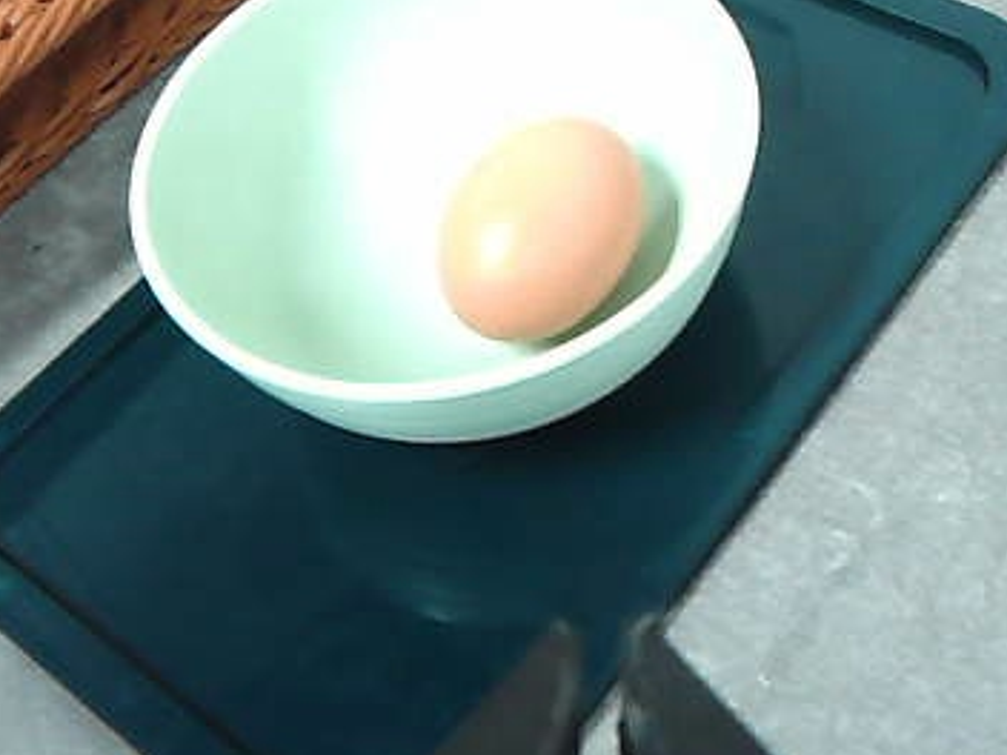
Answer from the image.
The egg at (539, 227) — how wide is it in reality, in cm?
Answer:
4.2
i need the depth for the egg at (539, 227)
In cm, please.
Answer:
27.7
